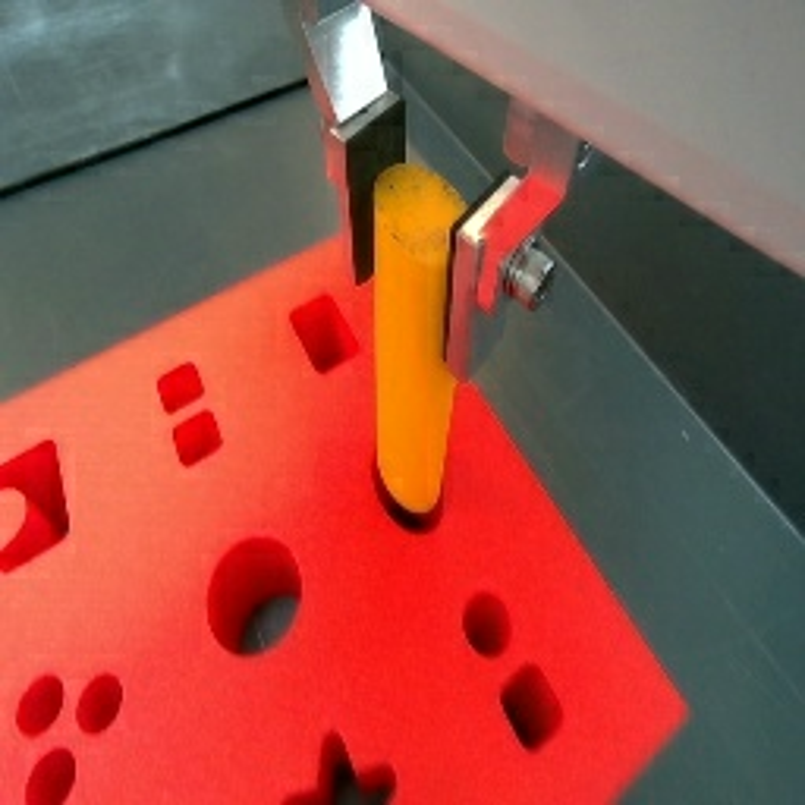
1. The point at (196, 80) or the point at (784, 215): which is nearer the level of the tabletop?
the point at (196, 80)
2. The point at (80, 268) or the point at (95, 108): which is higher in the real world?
the point at (95, 108)
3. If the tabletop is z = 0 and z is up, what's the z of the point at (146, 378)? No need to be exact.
roughly 5 cm
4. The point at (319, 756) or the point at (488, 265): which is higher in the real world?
the point at (488, 265)
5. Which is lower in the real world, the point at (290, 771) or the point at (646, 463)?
the point at (646, 463)
